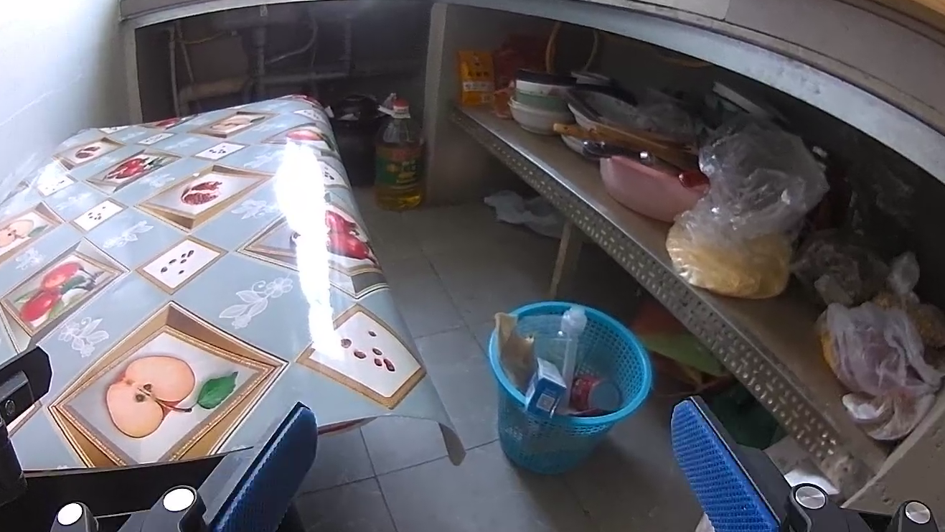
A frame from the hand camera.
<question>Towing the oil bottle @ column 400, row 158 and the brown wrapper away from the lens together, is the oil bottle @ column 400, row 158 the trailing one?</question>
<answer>No.</answer>
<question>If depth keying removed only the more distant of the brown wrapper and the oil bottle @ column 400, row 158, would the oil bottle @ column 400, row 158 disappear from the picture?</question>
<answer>Yes.</answer>
